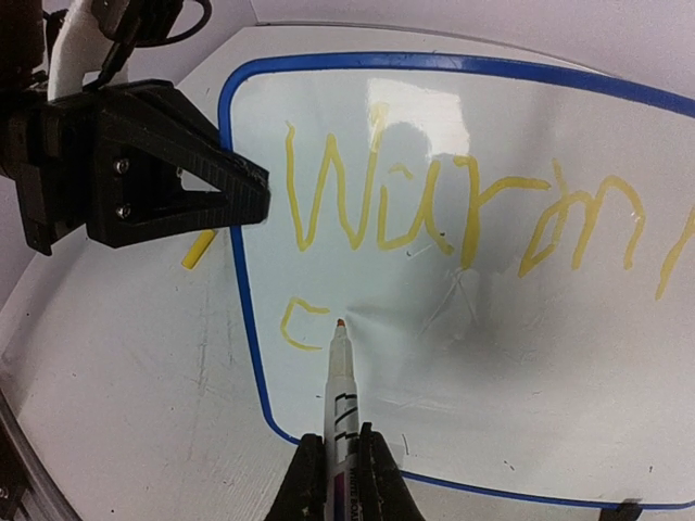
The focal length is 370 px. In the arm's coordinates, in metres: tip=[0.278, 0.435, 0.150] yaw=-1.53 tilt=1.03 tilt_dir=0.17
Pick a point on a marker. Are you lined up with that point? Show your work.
Marker: at (341, 420)
Going straight down, the gripper lands at: (387, 455)
Error right in the image ~ -0.001 m
Error up in the image ~ 0.007 m
Image right, in the arm's axes = (cos(yaw), sin(yaw)) = (cos(-1.53), sin(-1.53)) = (0.041, -0.999)
Image up, in the arm's axes = (-sin(yaw), cos(yaw)) = (0.999, 0.041)
Move = error right * image right + error up * image up = -0.001 * (0.041, -0.999) + 0.007 * (0.999, 0.041) = (0.007, 0.001) m
Target = tip + move = (0.278, 0.435) + (0.007, 0.001) = (0.285, 0.436) m
Length of the move = sqrt(0.007**2 + 0.001**2) = 0.007 m
Lined up (within 0.02 m)? 0.007 < 0.02, so yes
